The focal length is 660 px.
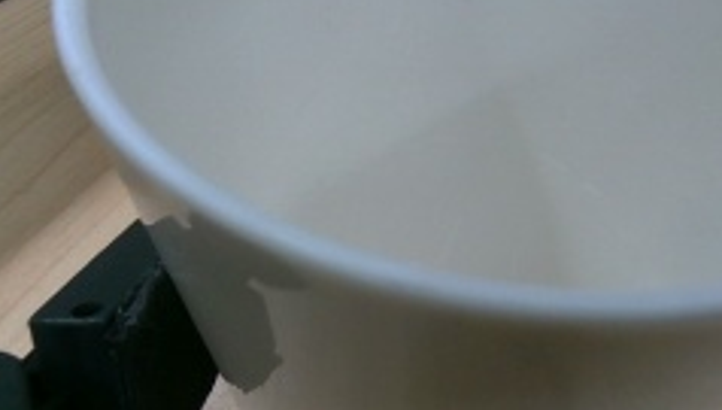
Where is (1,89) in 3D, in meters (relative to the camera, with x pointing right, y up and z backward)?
(-0.106, 0.034, -0.208)

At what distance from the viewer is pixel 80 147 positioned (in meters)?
0.192

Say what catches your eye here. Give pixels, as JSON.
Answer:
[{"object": "cup", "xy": [508, 262]}]

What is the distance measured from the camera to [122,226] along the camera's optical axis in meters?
0.173

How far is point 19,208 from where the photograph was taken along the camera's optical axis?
0.583ft

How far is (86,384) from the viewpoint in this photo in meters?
0.070

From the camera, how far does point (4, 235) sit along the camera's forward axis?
0.563 ft

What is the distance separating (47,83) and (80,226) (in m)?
0.061

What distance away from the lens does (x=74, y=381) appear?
0.071 meters

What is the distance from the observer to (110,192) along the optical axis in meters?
0.180

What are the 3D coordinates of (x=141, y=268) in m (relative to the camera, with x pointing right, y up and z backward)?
(-0.026, -0.008, -0.079)

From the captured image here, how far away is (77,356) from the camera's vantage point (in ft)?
0.228
